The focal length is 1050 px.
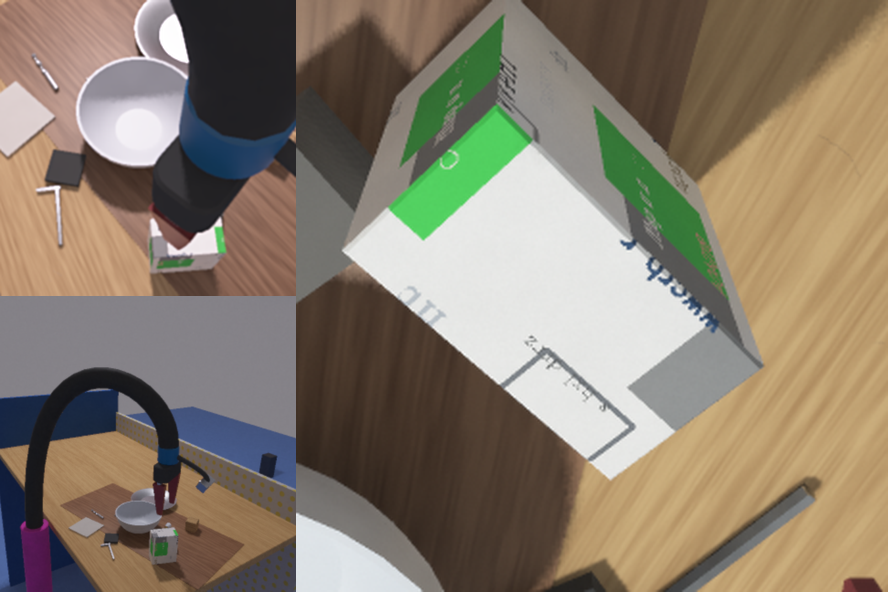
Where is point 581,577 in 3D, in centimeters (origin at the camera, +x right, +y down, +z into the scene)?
(-0.4, 9.8, 36.4)

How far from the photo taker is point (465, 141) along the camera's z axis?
18.7 centimetres

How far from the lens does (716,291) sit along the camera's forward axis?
0.224 m

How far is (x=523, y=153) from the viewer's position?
18.8cm

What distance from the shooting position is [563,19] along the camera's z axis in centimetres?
27.2

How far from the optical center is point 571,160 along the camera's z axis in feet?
0.657

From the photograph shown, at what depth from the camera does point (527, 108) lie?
0.200m

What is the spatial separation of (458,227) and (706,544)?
0.674 feet

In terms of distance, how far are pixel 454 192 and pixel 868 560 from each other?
0.242 m

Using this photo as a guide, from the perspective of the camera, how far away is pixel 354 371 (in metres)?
0.321

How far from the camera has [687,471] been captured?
348 millimetres

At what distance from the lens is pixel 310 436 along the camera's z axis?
332 mm

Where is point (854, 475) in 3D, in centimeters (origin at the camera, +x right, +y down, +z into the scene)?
(8.6, 5.9, 35.2)

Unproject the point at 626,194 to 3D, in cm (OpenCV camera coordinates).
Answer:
(0.7, -2.1, 21.7)
